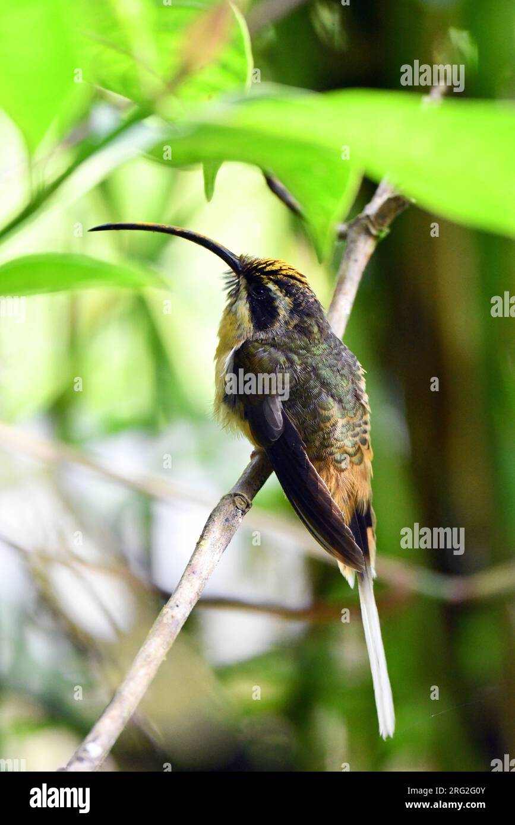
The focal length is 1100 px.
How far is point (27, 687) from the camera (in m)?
0.373
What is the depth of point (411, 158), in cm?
14.2
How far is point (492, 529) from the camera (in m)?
0.378
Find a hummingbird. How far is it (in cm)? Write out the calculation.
Pixel: (300, 416)
Endpoints: (193, 231), (391, 734)
Size in pixels = √((391 - 193)² + (734 - 231)²) = 541 px
True size ≈ 15.3 cm
Distance = focal length · true size / size in pixels = 1100 · 15.3 / 541 = 31.1 cm
